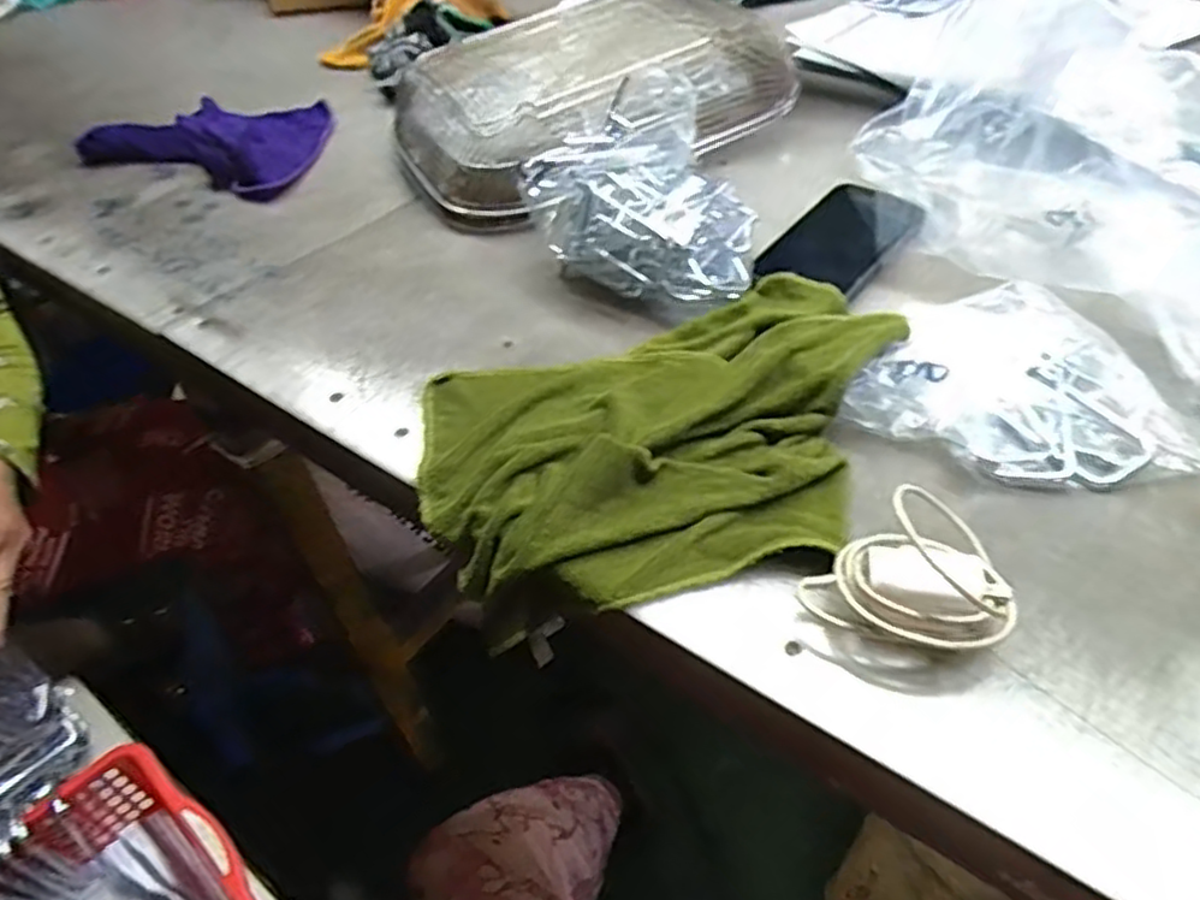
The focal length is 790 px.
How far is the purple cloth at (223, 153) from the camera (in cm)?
87.8
